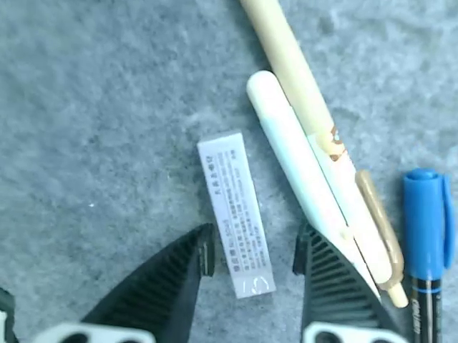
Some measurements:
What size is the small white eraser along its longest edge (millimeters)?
66
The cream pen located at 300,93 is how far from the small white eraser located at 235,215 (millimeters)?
51
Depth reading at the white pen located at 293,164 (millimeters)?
115
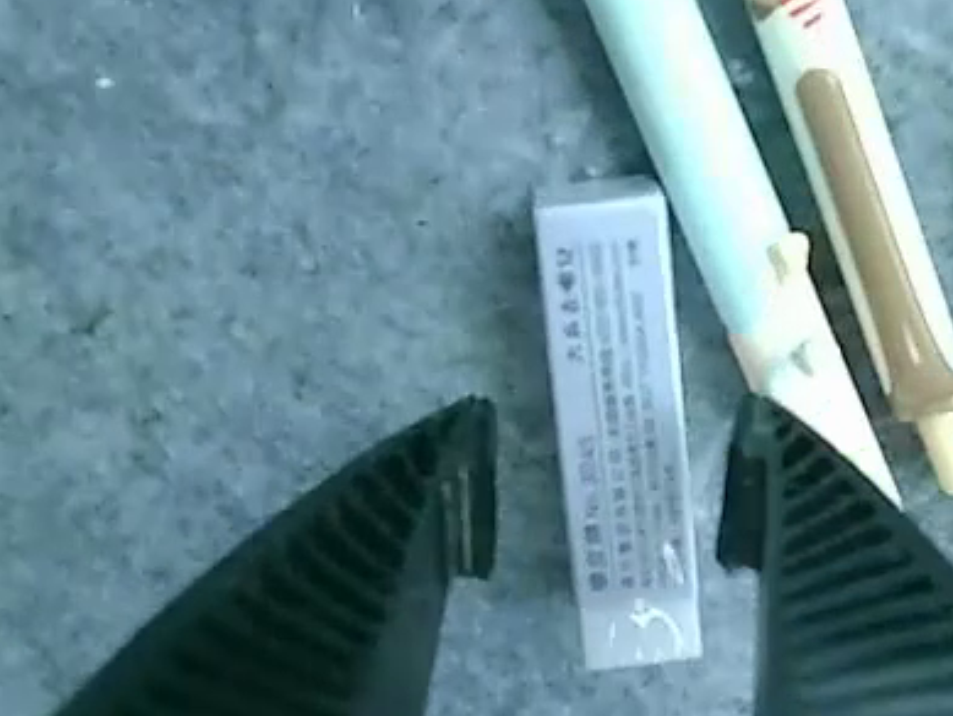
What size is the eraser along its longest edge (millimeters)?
60
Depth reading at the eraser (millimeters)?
132
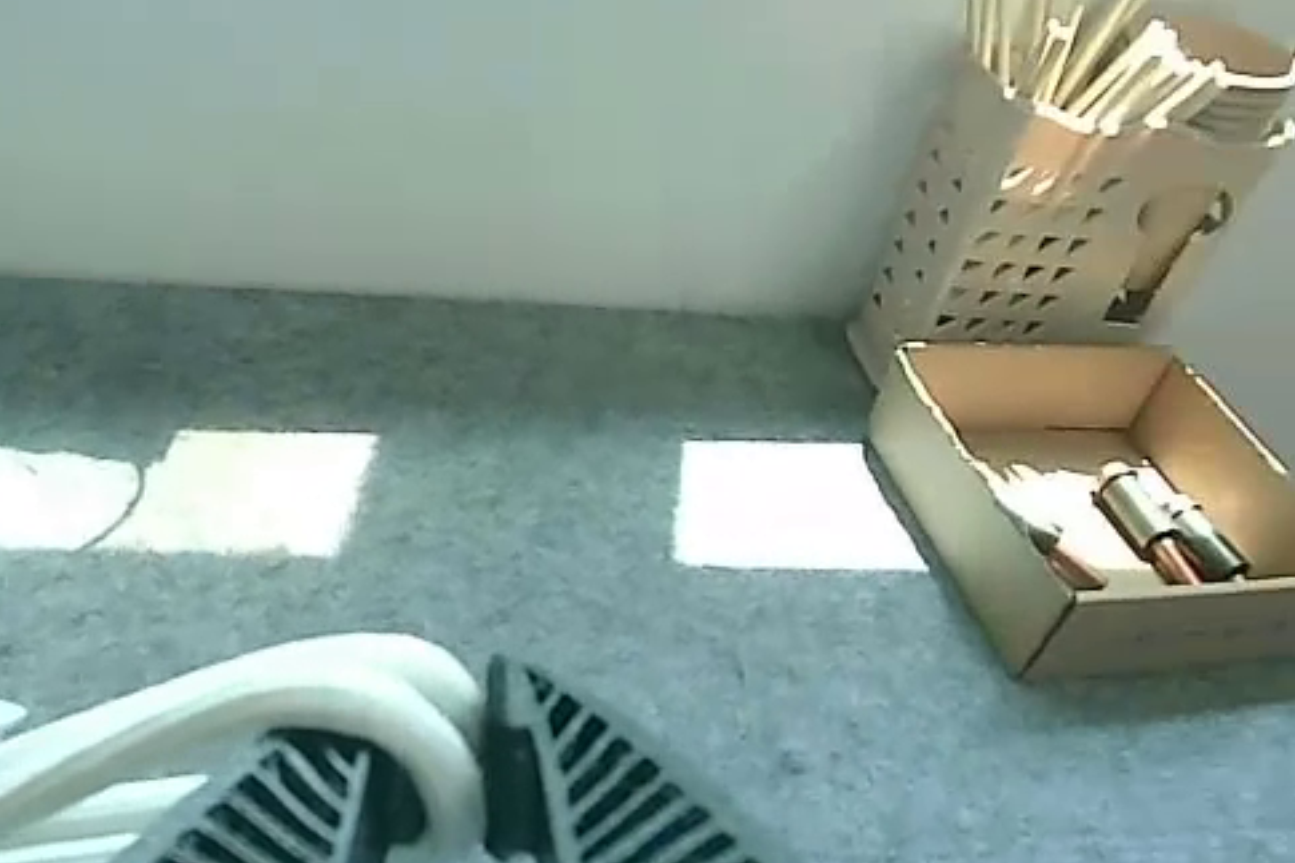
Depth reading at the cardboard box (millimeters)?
547
